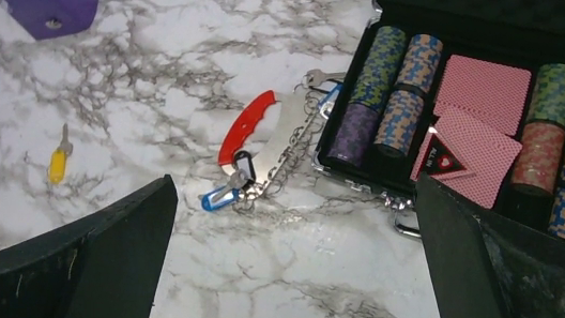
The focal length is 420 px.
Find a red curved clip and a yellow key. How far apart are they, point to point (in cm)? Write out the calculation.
Red curved clip: at (250, 117), depth ≈ 54.4 cm
Yellow key: at (58, 161), depth ≈ 58.6 cm
Difference across the image ≈ 28.5 cm
Depth difference = 58.6 − 54.4 = 4.2 cm
Total distance = √(difference across the image² + depth difference²) = √(28.5² + 4.2²) = 28.8 cm
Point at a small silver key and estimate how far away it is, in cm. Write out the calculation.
Location: (239, 179)
Edges: (215, 202), (246, 172)
Apparent size = √((246 − 215)² + (202 − 172)²) = 43 px
True size ≈ 5.1 cm
Depth = focal length × true size / apparent size = 420 × 5.1 / 43 = 49.8 cm
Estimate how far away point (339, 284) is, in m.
0.447
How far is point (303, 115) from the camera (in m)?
0.532
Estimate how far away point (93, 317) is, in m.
0.092
